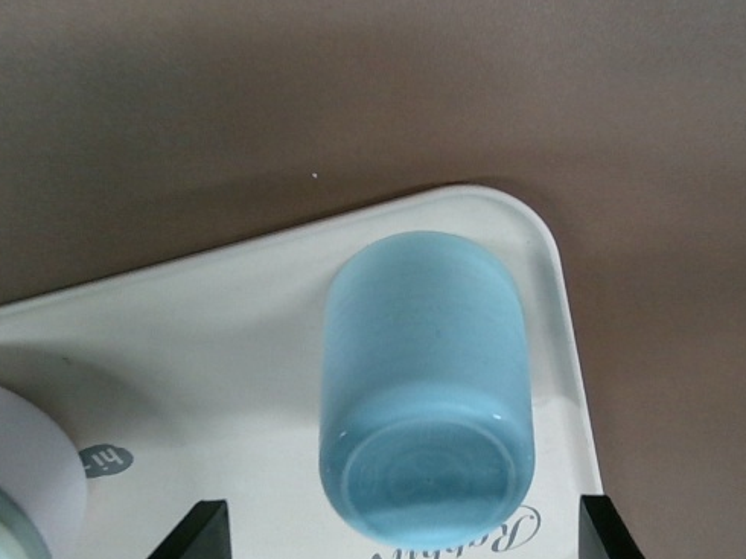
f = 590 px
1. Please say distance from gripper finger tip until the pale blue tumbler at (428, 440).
About 3.5 cm.
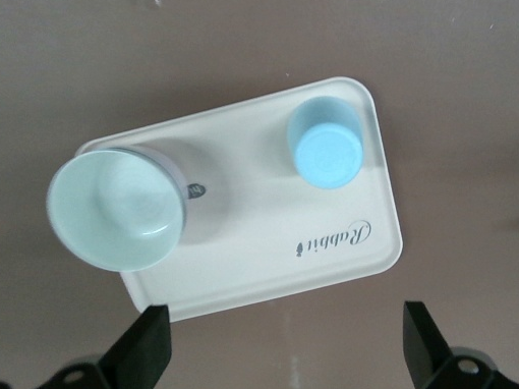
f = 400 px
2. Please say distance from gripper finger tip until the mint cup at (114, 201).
About 29.8 cm.
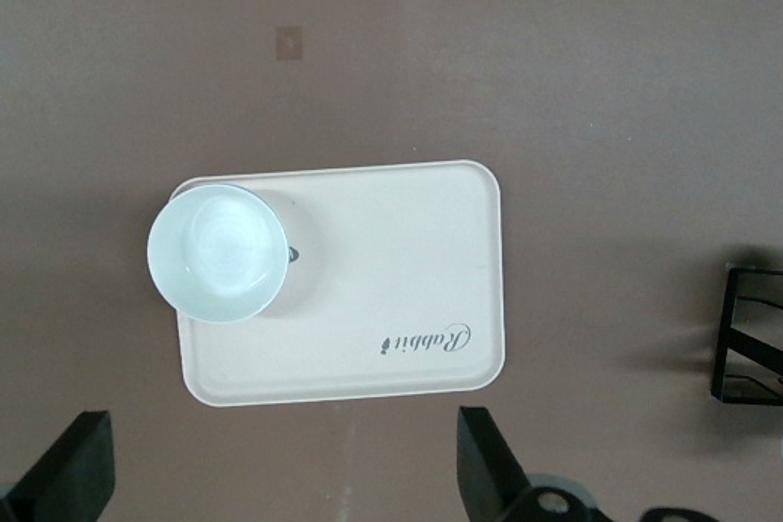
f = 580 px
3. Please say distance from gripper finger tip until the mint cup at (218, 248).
About 37.5 cm.
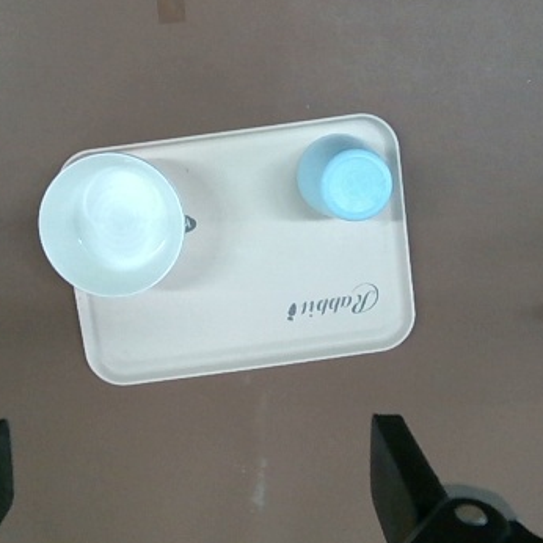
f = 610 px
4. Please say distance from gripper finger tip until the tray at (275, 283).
About 39.9 cm.
